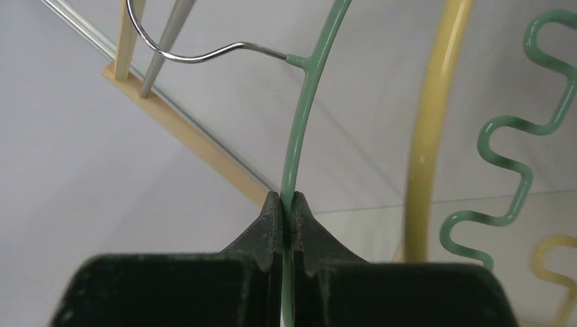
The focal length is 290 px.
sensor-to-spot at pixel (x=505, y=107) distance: 42 cm
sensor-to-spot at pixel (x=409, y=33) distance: 40 cm
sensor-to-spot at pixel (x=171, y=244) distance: 74 cm
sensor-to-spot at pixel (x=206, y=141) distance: 40 cm
